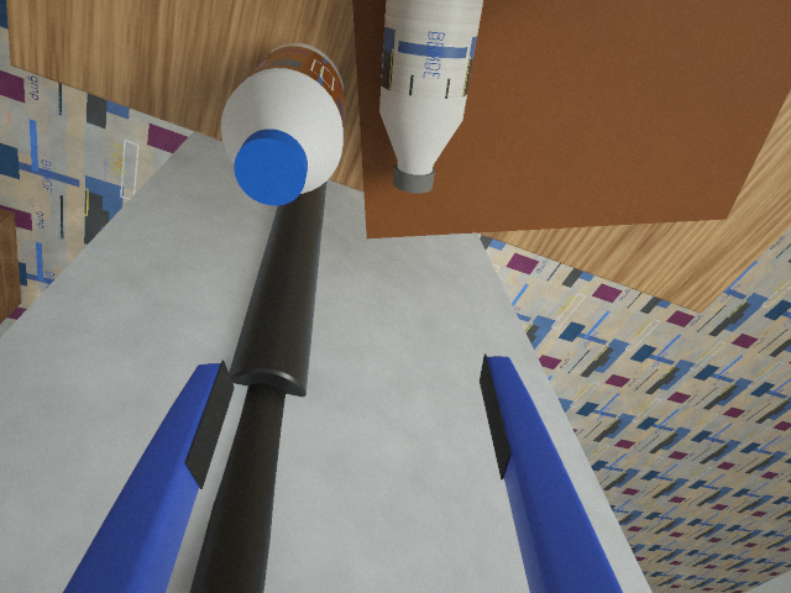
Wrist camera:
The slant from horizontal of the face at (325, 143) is 60°.
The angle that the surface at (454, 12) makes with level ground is 15°.
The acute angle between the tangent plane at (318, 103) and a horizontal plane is 61°.
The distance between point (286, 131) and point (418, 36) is 10.9 cm.
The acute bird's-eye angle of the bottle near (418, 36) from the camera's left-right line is 85°.
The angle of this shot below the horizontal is 53°.
